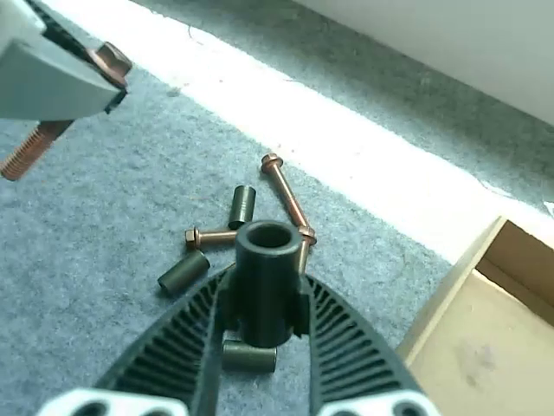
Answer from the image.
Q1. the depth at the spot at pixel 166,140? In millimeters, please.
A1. about 353 mm

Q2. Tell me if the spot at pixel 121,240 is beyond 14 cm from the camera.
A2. yes

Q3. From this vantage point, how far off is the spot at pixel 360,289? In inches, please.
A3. about 11.6 in

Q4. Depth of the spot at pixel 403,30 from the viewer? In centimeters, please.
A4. about 45.2 cm

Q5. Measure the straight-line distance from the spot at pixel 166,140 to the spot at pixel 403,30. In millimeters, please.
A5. about 299 mm

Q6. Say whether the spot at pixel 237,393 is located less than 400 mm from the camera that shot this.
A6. yes

